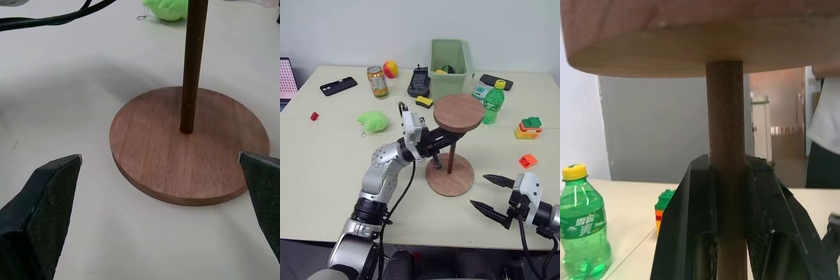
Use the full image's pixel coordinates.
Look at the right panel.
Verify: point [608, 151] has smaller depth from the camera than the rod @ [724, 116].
no
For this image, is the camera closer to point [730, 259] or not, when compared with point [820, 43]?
no
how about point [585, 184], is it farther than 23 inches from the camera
no
